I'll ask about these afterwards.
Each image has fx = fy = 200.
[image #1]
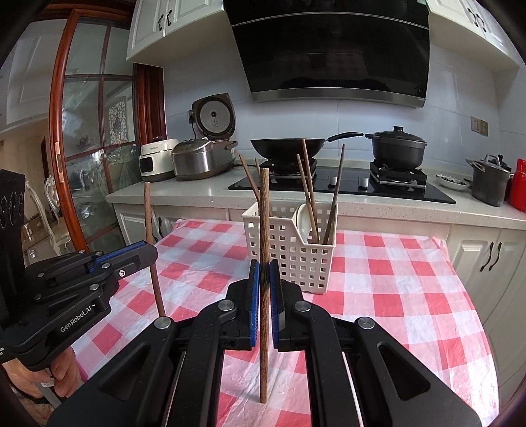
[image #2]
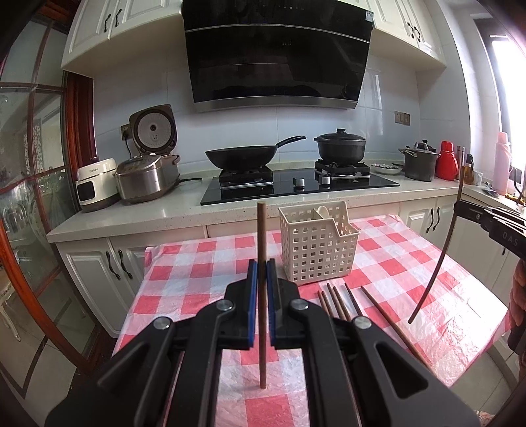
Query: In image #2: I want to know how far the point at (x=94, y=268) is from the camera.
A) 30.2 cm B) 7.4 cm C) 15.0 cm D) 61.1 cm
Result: D)
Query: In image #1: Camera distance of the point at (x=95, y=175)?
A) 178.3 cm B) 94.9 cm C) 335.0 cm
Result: B)
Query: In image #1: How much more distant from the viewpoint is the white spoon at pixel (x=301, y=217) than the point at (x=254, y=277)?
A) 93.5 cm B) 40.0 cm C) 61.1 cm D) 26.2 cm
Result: D)
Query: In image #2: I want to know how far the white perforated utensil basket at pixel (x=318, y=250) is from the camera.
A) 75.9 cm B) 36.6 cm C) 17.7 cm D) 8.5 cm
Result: B)
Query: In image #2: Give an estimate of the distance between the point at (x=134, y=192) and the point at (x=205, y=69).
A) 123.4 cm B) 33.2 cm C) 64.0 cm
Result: C)
